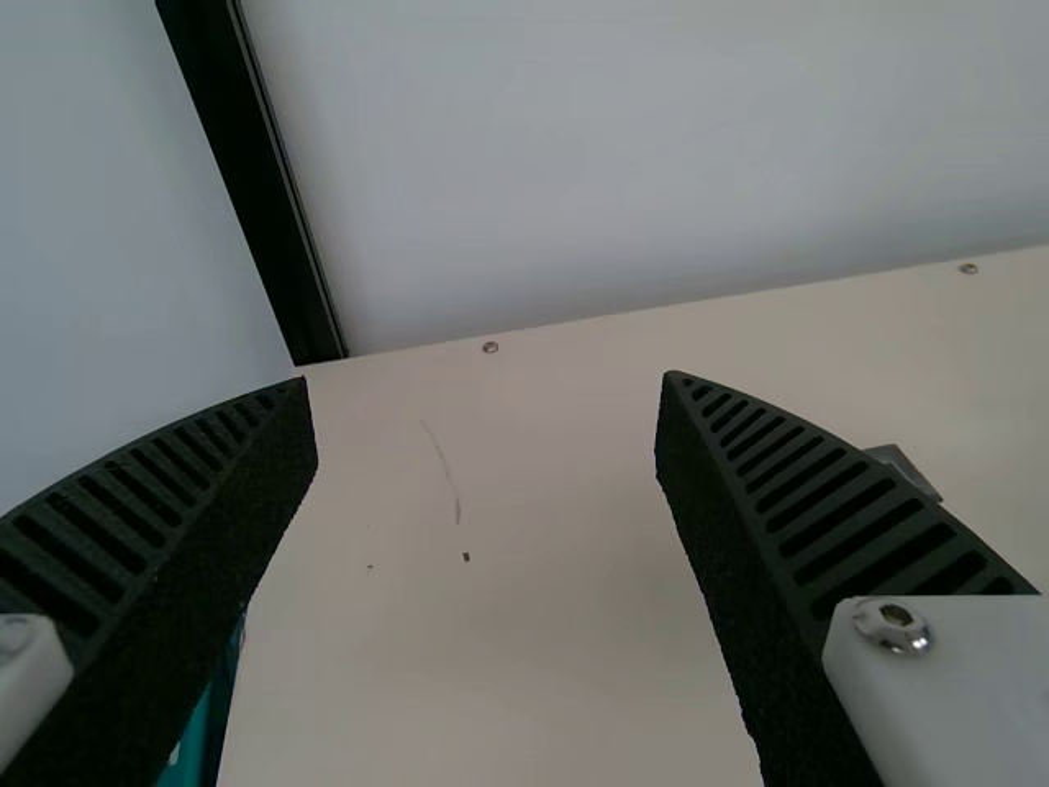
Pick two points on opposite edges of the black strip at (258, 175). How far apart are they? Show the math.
Physical size ≈ 4.7 cm
Edge pixels: (226, 188), (289, 164)
Size in pixels = √((289 − 226)² + (188 − 164)²) = 67 px
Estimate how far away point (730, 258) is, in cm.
59.9
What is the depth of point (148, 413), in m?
0.606
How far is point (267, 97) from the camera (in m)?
0.448
